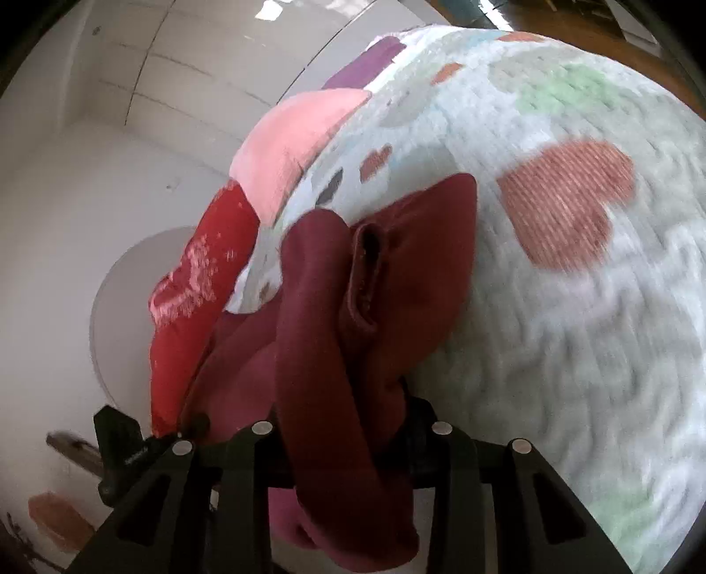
the pink pillow at x=287, y=141 distance to camera: 537mm
the quilted bedspread at x=573, y=309 distance to camera: 93mm
the spot at x=119, y=374 distance to camera: 1144mm
the spot at x=366, y=179 distance to camera: 313mm
the spot at x=543, y=160 distance to camera: 119mm
